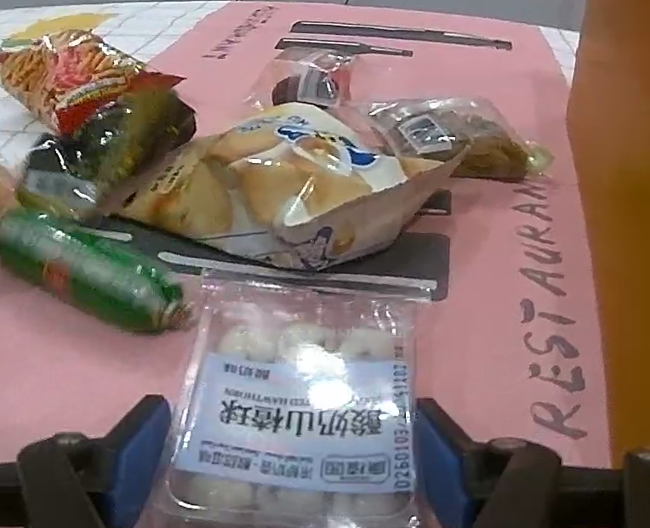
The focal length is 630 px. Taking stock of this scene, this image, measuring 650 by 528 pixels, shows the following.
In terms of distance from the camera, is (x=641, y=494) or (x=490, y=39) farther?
(x=490, y=39)

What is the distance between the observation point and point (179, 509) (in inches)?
4.45

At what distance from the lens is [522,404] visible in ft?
0.57

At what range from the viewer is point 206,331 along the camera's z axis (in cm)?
14.7

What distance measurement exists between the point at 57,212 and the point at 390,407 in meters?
0.16

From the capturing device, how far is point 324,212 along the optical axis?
182mm

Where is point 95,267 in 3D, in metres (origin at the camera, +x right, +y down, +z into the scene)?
(-0.071, 0.001, 0.190)

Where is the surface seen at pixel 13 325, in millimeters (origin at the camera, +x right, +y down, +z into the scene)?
(-103, 20, 192)

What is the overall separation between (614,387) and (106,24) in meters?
0.49

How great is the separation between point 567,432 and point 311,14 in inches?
17.50

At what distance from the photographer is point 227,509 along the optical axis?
11.2 cm

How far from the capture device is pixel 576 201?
0.27 metres

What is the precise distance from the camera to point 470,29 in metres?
0.49

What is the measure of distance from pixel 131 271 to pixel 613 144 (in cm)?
17.5

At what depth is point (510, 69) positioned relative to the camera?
41.5 cm

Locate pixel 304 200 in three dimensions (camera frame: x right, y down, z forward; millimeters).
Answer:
(-6, -19, 186)

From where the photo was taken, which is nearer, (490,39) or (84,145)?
(84,145)

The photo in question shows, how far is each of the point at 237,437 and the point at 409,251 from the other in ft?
0.41

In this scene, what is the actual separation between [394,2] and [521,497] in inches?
59.05

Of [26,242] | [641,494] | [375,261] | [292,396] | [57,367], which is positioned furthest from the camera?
[375,261]

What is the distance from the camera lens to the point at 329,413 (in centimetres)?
12.7

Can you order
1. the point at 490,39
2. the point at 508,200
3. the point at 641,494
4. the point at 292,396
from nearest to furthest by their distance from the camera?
the point at 641,494 → the point at 292,396 → the point at 508,200 → the point at 490,39
